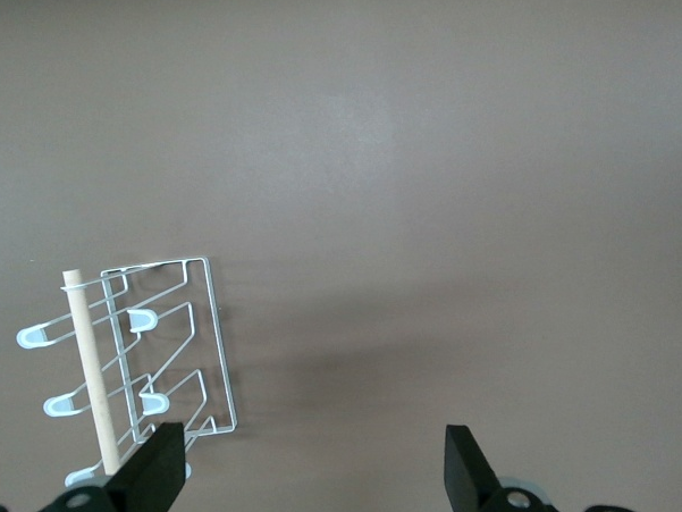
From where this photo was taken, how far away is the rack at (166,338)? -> 55.4 cm
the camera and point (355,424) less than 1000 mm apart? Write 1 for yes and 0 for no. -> 1
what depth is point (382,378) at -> 55.7 cm
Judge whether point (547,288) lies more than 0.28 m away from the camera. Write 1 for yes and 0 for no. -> 1
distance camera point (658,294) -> 54.0 cm
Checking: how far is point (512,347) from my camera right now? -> 55.0 cm
